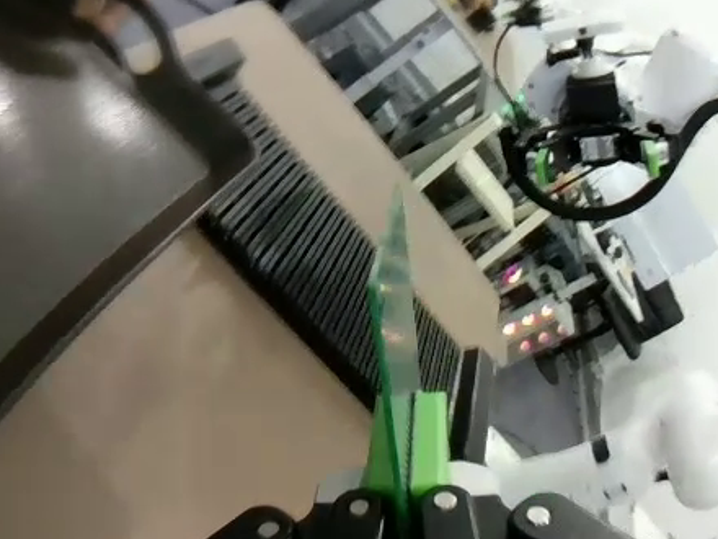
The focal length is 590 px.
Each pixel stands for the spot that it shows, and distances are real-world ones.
The distance of pixel x=136, y=244 from pixel x=336, y=299 is about 25.8cm.
The camera's distance to pixel x=616, y=247 comes out to 256.5cm.
Pixel x=222, y=312 appears at a camera distance of 45.8cm.
In this photo, of pixel x=217, y=64 and pixel x=136, y=244, the one closer to the camera is pixel x=136, y=244.
Pixel x=434, y=244 lies at roughly 83.6cm from the camera.
Pixel x=345, y=41 sits 285.5cm from the camera.
